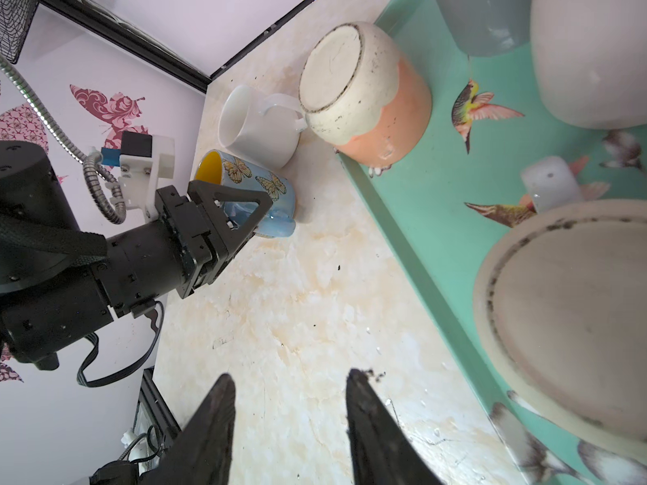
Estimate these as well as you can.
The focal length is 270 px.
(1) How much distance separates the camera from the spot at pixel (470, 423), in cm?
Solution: About 21.4 centimetres
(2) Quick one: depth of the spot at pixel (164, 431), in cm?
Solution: About 52.3 centimetres
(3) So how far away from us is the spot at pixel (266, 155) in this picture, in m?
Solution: About 0.358 metres
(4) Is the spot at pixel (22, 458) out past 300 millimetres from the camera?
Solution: Yes
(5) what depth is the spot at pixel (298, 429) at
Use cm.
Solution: About 31.3 centimetres
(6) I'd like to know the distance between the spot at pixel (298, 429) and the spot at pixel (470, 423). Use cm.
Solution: About 18.2 centimetres
